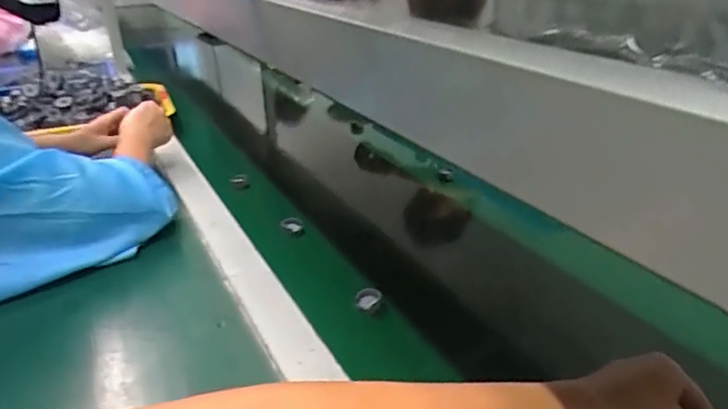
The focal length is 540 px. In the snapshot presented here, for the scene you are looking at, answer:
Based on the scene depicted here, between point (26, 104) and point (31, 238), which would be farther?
point (26, 104)

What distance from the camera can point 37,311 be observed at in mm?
592

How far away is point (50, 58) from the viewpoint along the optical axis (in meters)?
1.65

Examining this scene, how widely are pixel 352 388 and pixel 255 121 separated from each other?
8.625 ft

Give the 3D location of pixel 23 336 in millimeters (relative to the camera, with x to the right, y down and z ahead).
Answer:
(-366, 142, 579)

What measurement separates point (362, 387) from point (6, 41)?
2.27m

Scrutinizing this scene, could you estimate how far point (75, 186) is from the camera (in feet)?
2.05

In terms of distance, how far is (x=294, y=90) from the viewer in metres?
1.61

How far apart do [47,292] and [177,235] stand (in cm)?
16.0

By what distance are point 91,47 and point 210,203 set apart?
144.6 centimetres

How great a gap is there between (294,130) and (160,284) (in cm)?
235.0

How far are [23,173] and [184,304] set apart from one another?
221 mm

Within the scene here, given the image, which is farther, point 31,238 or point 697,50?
point 31,238

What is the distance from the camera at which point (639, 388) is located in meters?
0.35

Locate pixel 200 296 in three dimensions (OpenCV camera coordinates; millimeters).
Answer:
(-187, 106, 616)

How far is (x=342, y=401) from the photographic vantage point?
0.29m

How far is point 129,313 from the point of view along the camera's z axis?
1.993ft

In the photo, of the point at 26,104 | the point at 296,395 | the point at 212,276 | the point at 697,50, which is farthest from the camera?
the point at 26,104

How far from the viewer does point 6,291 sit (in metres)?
0.59

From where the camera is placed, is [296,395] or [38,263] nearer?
[296,395]

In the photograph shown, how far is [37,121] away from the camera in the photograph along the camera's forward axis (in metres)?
1.13

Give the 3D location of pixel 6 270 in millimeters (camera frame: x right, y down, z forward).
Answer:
(-395, 73, 594)

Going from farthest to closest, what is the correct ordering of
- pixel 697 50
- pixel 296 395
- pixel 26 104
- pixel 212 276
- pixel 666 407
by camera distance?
pixel 26 104 → pixel 212 276 → pixel 666 407 → pixel 296 395 → pixel 697 50
